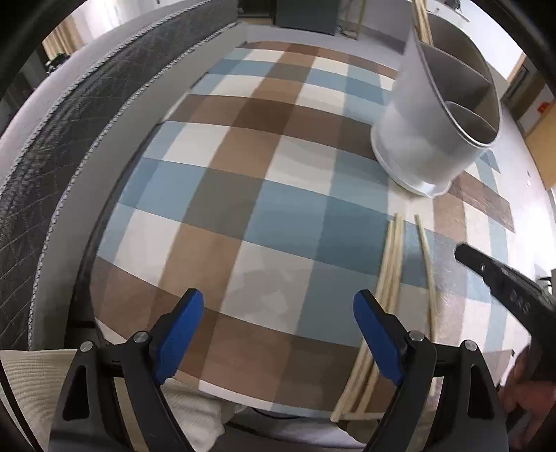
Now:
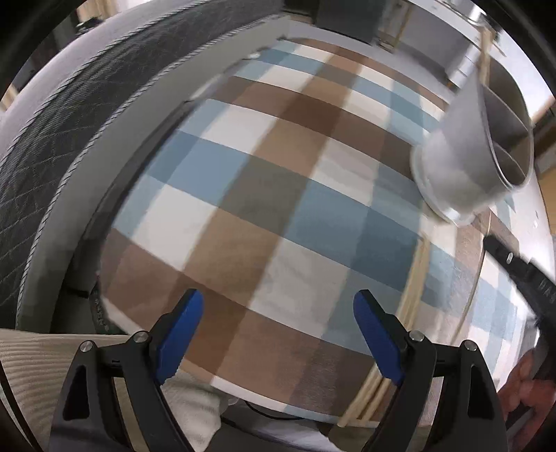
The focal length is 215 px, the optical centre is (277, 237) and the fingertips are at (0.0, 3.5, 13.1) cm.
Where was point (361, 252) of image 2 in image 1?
[326, 242]
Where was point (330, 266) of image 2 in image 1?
[294, 261]
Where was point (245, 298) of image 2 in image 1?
[217, 303]
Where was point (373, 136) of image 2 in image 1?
[329, 124]
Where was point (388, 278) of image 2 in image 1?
[360, 265]
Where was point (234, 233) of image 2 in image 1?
[200, 244]
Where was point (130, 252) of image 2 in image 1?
[114, 276]
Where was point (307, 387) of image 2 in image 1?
[290, 384]
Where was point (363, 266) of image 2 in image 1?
[330, 256]
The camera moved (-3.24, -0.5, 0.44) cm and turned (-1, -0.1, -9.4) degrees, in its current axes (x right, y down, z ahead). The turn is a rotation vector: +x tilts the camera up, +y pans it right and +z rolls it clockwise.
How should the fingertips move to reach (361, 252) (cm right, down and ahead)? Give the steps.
Match in image 1: (326, 242)
Lens distortion: too large to triangulate
Estimated depth ≈ 17.9 cm
Right of the camera ≈ 7.5 cm
Down from the camera ≈ 1.3 cm
From the fingertips = (right, down, depth) − fingertips = (7.5, 1.3, 17.9) − (0.0, 3.5, 13.1) = (7.5, -2.2, 4.8) cm
If I closed now, would that point be between the fingertips? no
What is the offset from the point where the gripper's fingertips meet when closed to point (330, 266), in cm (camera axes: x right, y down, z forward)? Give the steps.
Match in image 1: (294, 261)
Lens distortion: small
Corrected for the turn = (294, 261) rotated by (1, 0.1, 9.4) degrees = (291, 260)
Parallax in x = 291 − 330 = -39 px
Pixels from centre = 291 − 277 = 14 px
Depth = (focal length × move right − pixels from centre × move ahead) / parallax = (215 × (-3.24) − 14 × 0.44) / (-39) = (-696.6 − 6.16) / (-39) = -702.76 / (-39) = 18.0 cm
Right of the camera ≈ 4.6 cm
Down from the camera ≈ 2.5 cm
From the fingertips = (right, down, depth) − fingertips = (4.6, 2.5, 18.0) − (0.0, 3.5, 13.1) = (4.6, -1.0, 4.9) cm
If I closed now, would that point be between the fingertips? no
